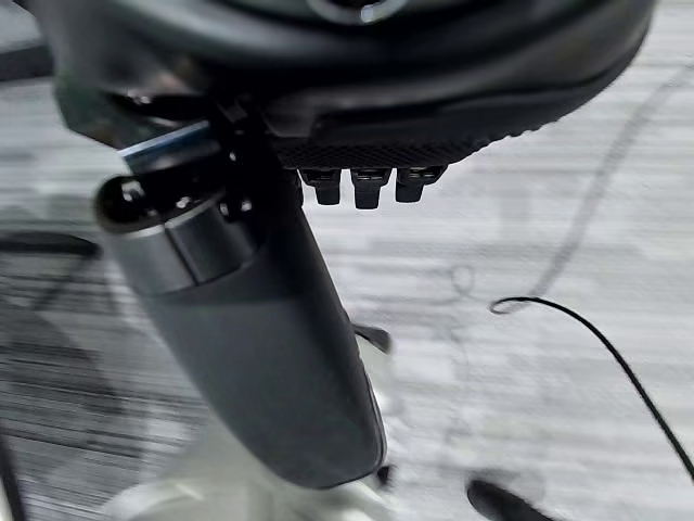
Question: I'd like the distance from the camera to the spot at pixel [483, 172]. [cm]
Answer: 62.9cm

Question: I'd like the distance from the camera to the spot at pixel [525, 388]. [cm]
Answer: 61.4cm

Question: I'd like the distance from the camera to the spot at pixel [602, 450]. [cm]
Answer: 59.3cm

